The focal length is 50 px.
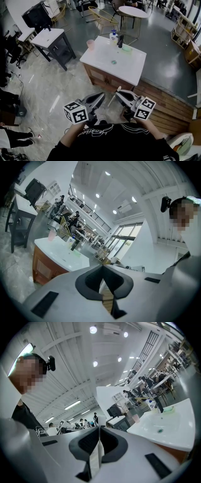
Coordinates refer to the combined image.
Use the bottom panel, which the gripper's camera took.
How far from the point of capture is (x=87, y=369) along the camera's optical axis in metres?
1.503

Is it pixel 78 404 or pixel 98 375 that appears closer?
pixel 78 404

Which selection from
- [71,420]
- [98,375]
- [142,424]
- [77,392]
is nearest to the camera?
[142,424]

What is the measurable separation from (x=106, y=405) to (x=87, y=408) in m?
2.329

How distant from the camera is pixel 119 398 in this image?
4122 mm

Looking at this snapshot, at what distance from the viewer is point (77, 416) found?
476.2 cm

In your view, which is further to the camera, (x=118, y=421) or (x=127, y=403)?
(x=127, y=403)

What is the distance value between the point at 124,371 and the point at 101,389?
6.762 meters

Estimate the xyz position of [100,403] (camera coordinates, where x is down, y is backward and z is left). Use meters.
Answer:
(0.056, -3.600, 0.028)

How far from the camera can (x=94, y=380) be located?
214.1 cm

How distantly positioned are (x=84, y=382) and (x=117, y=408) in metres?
2.350

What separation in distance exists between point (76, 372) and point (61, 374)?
553mm

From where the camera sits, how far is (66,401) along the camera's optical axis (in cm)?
261.9

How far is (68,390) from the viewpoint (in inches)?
79.51

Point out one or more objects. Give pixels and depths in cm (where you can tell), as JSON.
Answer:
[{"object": "cup", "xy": [137, 418], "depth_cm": 47.3}, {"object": "toothbrush", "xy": [102, 419]}]

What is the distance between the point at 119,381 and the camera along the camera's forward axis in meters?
9.174

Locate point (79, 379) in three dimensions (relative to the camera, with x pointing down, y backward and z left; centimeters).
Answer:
(-104.4, -185.4, 93.8)

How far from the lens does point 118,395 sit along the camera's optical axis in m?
4.260
